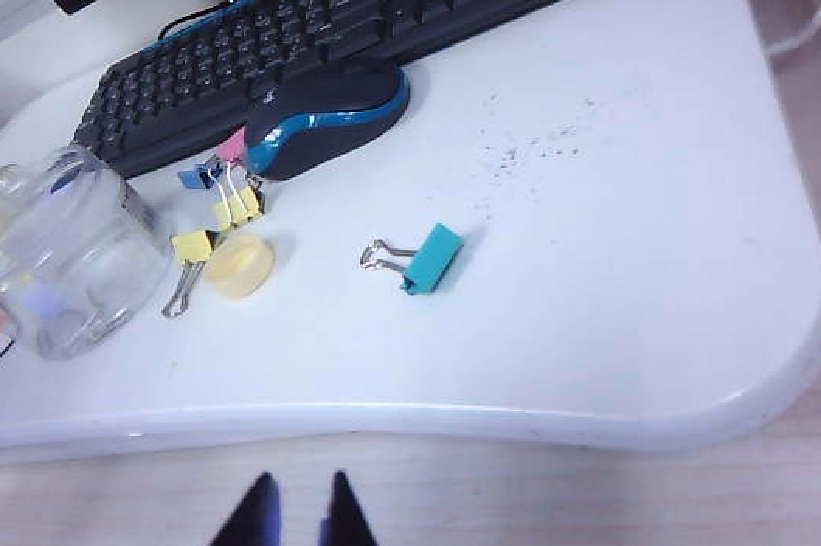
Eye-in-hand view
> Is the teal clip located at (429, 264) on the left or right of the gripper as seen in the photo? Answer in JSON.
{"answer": "right"}
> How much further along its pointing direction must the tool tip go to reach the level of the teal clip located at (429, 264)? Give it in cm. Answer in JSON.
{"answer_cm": 15.0}
